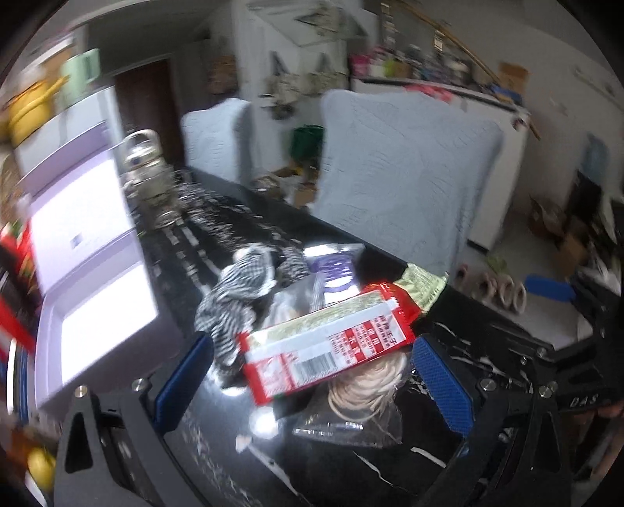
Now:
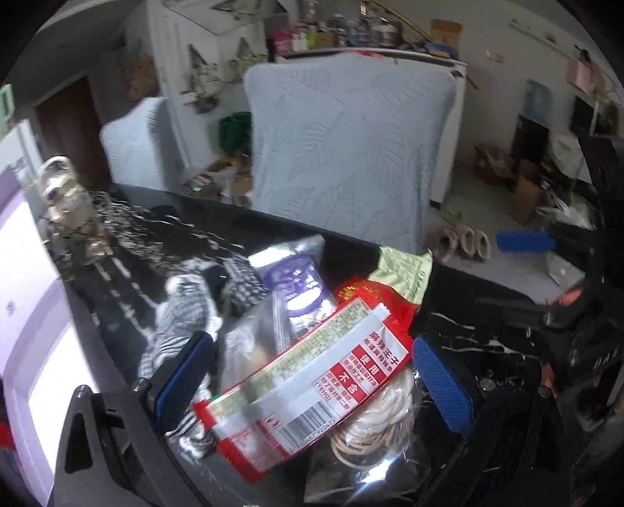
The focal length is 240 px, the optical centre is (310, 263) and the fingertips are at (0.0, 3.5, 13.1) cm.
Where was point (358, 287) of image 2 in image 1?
[380, 284]
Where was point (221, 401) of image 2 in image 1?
[258, 334]
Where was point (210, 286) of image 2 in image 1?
[272, 258]
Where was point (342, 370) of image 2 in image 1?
[352, 334]
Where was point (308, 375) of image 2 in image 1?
[327, 330]
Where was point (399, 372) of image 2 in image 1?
[395, 352]
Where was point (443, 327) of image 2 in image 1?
[443, 335]
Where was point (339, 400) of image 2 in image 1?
[344, 355]
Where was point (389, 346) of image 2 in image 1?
[392, 329]
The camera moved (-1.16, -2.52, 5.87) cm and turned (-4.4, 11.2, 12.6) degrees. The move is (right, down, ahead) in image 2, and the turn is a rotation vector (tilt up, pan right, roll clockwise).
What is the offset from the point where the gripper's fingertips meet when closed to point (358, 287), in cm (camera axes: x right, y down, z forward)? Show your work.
Match in image 1: (380, 284)
Lens distortion: small
Without the rotation = (380, 284) rotated by (4.4, -11.2, -12.6) degrees = (332, 255)
Shift in y = 255 − 287 = -32 px
Pixels from centre = 255 − 263 = -8 px
Depth = (focal length × move down − pixels from centre × move ahead) ÷ shift = (240 × (-2.52) − (-8) × 5.87) ÷ (-32) = (-604.8 − (-46.96)) ÷ (-32) = -557.84 ÷ (-32) = 17.4 cm
Right of the camera = (x − centre x) × depth ÷ focal length = (358 − 310) × 17.4 ÷ 240 = 3.5 cm
Down from the camera = (y − centre y) × depth ÷ focal length = (287 − 263) × 17.4 ÷ 240 = 1.7 cm
Offset = (right, down, depth) − fingertips = (3.5, 1.7, 17.4) − (0.0, 3.5, 13.1) = (3.5, -1.8, 4.3) cm
Between the fingers? no
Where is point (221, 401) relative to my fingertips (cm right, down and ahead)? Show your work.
Match in image 1: (258, 334)
Lens distortion: too large to triangulate
Depth by eye ≈ 11.2 cm
Right of the camera ≈ -5.0 cm
Down from the camera ≈ 7.8 cm
Offset = (right, down, depth) − fingertips = (-5.0, 7.8, 11.2) − (0.0, 3.5, 13.1) = (-5.0, 4.3, -1.9) cm
Between the fingers? no
